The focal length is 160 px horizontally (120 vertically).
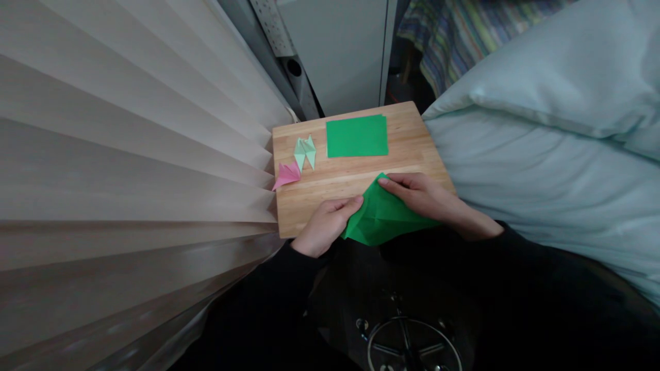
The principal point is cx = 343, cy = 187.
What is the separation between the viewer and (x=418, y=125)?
0.41 metres

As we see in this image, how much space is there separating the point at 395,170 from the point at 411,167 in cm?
3.7

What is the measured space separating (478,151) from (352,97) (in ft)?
1.73

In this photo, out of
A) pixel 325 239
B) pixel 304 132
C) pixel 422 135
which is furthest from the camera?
pixel 304 132

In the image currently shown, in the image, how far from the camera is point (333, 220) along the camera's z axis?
0.21 m

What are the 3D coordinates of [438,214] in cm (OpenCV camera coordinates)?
(11.4, 4.3, 19.6)

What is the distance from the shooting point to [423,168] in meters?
0.37

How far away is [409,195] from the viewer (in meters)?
0.21

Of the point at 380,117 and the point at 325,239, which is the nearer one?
the point at 325,239

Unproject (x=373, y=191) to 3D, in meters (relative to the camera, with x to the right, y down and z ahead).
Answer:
(0.048, 0.008, 0.255)

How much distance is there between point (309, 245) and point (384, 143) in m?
0.34

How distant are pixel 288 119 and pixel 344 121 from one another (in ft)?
0.88

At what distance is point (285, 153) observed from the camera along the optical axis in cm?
43.4

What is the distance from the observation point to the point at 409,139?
1.308 ft

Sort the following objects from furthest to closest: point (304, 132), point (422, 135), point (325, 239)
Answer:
point (304, 132) → point (422, 135) → point (325, 239)

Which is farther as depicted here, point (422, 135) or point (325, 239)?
point (422, 135)

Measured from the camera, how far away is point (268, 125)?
0.48 metres

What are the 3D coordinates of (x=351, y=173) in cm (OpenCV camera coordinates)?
(2.3, -4.5, 39.0)

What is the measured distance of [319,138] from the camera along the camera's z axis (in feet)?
1.43

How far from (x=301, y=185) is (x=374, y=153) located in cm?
20.6

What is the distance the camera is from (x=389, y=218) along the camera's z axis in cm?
26.7

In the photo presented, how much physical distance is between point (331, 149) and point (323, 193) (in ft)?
0.50
